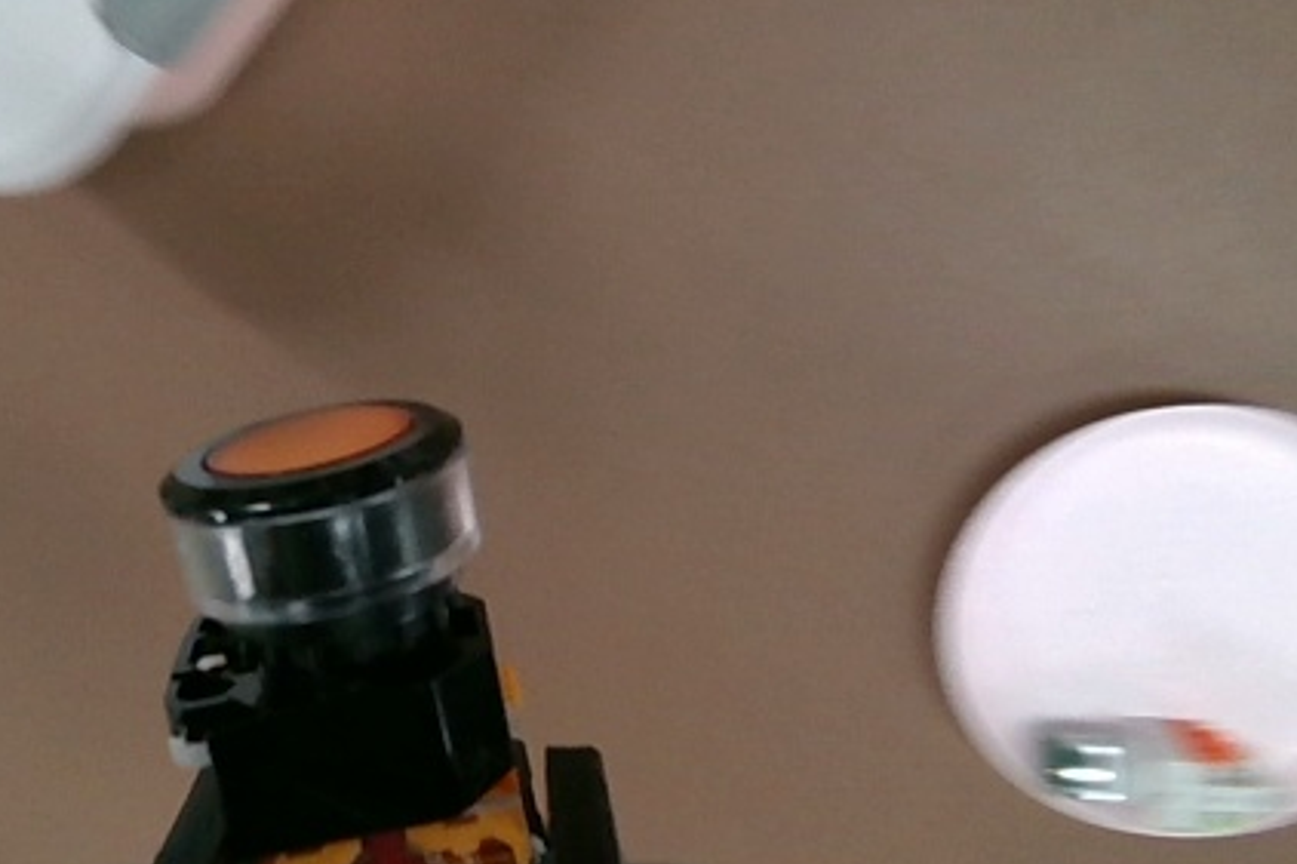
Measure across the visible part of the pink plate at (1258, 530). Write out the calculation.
True size ≈ 17.4 cm
Opposite edges: (1195, 404), (1195, 837)
Apparent size = 837 - 404 = 433 px
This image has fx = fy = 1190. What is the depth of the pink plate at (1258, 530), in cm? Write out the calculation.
Depth = focal length × true size / apparent size = 1190 × 17.4 / 433 = 47.8 cm
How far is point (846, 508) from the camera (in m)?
0.51
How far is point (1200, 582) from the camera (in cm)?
48.6
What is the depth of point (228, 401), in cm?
55.4
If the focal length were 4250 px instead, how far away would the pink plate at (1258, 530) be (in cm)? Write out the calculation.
Depth = focal length × true size / apparent size = 4250 × 17.4 / 433 = 170.8 cm
